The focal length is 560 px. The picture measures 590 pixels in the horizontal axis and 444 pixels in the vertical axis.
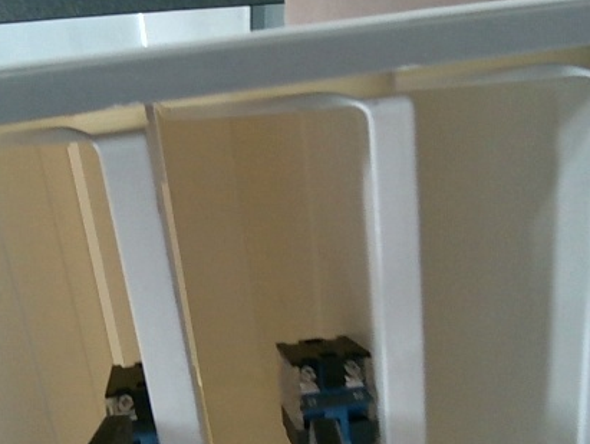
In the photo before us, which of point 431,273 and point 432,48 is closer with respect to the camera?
point 432,48

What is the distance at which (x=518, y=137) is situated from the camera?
19.4 cm

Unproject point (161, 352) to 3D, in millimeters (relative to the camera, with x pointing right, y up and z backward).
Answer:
(-35, -34, -143)

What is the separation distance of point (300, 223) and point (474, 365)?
0.306ft

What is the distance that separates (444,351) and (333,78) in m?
0.147

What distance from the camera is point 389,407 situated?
0.166 m

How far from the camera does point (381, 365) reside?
0.540ft

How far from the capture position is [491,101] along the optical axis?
0.198 m

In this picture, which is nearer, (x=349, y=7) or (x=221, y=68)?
(x=221, y=68)

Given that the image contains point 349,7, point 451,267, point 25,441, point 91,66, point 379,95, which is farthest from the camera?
point 349,7

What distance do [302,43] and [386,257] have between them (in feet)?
0.200

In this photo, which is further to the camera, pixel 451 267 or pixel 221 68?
pixel 451 267

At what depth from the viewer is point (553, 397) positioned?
0.200 metres

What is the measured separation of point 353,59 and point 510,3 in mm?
42

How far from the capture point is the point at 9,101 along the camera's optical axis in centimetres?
11.4

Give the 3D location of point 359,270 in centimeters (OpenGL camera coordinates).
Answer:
(2.0, -1.5, -17.3)

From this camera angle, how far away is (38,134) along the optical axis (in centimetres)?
12.5

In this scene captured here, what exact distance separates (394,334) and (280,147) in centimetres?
10.1

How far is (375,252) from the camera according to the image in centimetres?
15.5

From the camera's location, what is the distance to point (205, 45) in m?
0.123

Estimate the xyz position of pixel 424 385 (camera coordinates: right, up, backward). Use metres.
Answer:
(0.038, -0.048, -0.163)

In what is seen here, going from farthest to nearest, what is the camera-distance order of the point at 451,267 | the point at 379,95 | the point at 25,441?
1. the point at 451,267
2. the point at 25,441
3. the point at 379,95

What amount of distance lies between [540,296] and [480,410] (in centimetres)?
6.4
